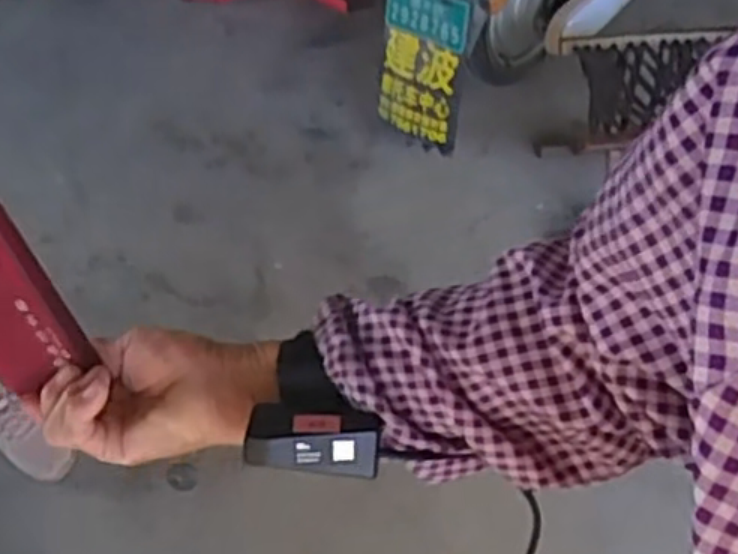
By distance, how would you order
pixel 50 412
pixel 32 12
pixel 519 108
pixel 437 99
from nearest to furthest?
pixel 50 412 → pixel 437 99 → pixel 519 108 → pixel 32 12

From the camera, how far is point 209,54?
6.687ft

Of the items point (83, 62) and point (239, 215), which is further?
point (83, 62)

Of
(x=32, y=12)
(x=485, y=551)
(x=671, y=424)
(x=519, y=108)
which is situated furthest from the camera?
(x=32, y=12)

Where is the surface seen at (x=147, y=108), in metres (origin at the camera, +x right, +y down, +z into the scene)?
(-0.473, -0.359, 1.929)

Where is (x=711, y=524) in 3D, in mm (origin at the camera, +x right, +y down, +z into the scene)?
(101, 73, 280)

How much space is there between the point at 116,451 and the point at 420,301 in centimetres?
19.7

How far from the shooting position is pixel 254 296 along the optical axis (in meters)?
1.696

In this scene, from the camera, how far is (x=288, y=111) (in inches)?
75.44

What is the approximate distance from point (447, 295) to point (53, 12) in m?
1.873

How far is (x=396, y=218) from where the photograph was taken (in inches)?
69.08

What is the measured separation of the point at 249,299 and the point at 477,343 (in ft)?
4.152

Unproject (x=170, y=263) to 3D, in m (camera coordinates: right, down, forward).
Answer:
(-0.370, -0.025, 1.684)

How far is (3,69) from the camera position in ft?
6.442

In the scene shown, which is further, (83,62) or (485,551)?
(83,62)

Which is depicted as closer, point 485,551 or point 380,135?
point 485,551

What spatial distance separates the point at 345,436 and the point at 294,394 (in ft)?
0.151

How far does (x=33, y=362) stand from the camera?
55.2 cm

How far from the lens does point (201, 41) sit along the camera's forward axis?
2062 mm

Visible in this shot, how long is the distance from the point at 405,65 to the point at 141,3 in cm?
75.0

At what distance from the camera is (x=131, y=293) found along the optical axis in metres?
1.648

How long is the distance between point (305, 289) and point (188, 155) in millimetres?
403

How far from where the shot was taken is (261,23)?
2.067 meters
